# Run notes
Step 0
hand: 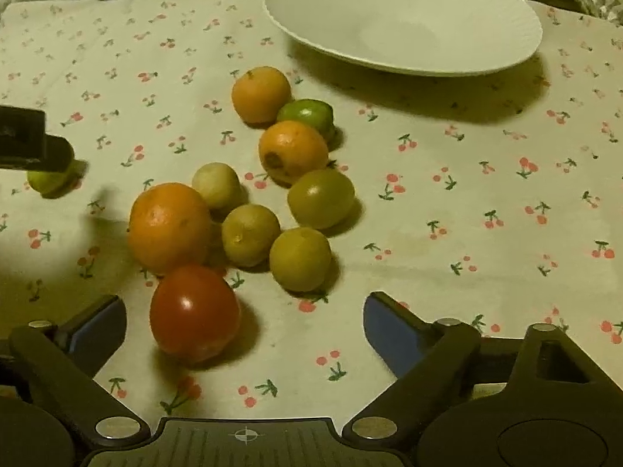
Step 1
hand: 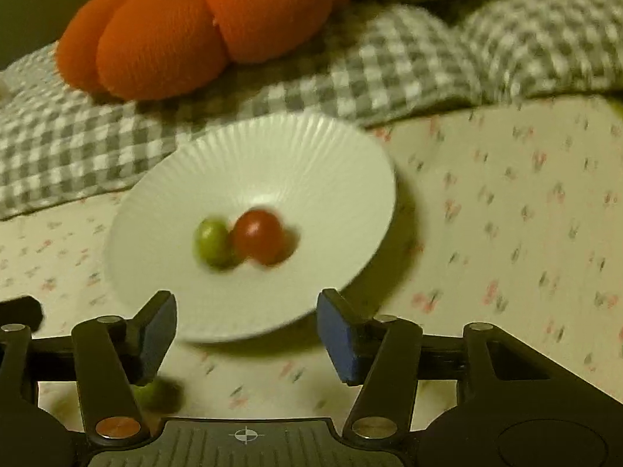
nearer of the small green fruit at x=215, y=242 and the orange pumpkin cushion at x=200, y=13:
the small green fruit
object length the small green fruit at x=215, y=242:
4 cm
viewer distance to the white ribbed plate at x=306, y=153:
34 cm
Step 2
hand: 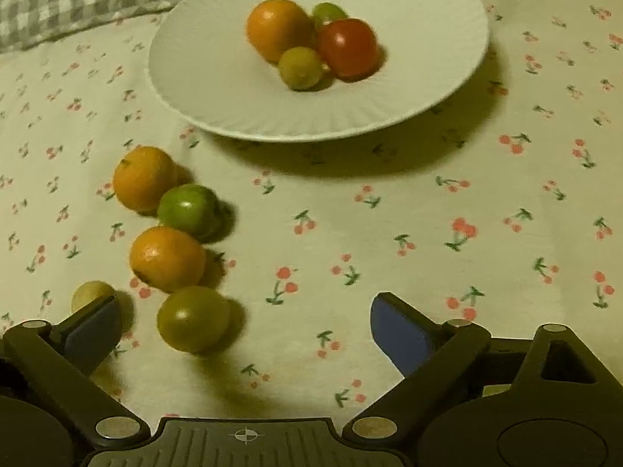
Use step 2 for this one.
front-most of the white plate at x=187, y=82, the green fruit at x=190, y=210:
the green fruit
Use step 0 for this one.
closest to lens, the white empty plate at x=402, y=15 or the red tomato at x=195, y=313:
the red tomato
